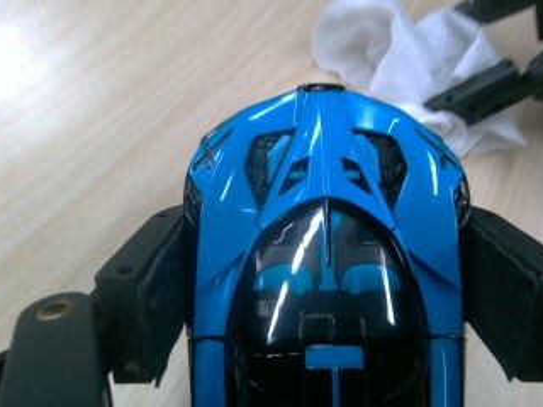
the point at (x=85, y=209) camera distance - 154 millimetres
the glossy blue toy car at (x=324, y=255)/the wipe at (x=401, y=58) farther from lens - the wipe
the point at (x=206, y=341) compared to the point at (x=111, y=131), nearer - the point at (x=206, y=341)
